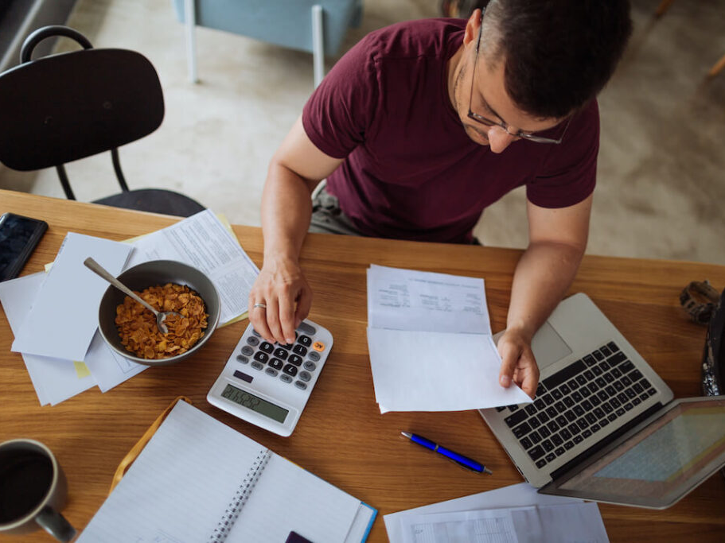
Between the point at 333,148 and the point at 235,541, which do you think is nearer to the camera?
the point at 235,541

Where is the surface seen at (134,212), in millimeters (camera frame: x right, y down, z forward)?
(-431, -111, 913)

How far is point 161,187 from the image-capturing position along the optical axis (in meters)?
1.92

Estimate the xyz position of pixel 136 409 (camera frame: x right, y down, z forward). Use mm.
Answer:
(-339, 207, 724)

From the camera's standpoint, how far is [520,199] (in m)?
2.18

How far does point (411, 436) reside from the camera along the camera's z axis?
77cm

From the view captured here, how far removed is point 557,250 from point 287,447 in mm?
632

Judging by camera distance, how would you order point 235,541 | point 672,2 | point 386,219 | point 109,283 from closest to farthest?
point 235,541, point 109,283, point 386,219, point 672,2

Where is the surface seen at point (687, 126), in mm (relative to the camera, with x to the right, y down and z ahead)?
(1662, -740, 2564)

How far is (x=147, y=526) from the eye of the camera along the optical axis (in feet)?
2.08

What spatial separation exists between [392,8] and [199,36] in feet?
3.42

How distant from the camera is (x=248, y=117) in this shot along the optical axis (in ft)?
7.06

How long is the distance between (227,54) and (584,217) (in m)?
1.95

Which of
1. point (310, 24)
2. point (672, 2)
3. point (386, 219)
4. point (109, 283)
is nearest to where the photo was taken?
point (109, 283)

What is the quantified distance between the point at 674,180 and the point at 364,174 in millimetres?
1954

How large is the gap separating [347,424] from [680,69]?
9.90 ft

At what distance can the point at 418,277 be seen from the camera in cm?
94

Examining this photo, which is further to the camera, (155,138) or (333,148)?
(155,138)

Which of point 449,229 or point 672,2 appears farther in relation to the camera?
point 672,2

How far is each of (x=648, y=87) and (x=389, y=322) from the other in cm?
256

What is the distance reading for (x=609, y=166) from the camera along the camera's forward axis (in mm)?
2357

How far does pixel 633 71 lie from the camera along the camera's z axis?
8.94 ft

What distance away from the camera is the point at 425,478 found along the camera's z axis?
2.47 feet
